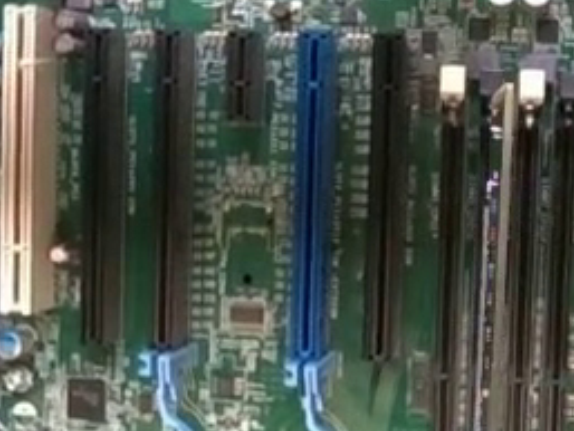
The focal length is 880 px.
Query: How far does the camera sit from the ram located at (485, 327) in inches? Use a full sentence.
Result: Measured from the camera, the ram located at (485, 327) is 9.4 inches away.
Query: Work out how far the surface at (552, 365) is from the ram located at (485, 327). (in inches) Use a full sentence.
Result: A string stretched from the surface at (552, 365) to the ram located at (485, 327) would measure 0.8 inches.
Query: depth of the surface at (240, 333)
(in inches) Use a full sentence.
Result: From where the picture was taken, the surface at (240, 333) is about 10.2 inches away.
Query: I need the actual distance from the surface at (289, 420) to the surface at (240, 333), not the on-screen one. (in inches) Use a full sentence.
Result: From the surface at (289, 420) to the surface at (240, 333) it is 1.1 inches.
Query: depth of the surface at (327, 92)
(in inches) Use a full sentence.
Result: The surface at (327, 92) lies at roughly 9.5 inches from the camera.
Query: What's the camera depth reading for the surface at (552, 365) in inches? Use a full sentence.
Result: Looking through the camera, the surface at (552, 365) is about 9.3 inches away.
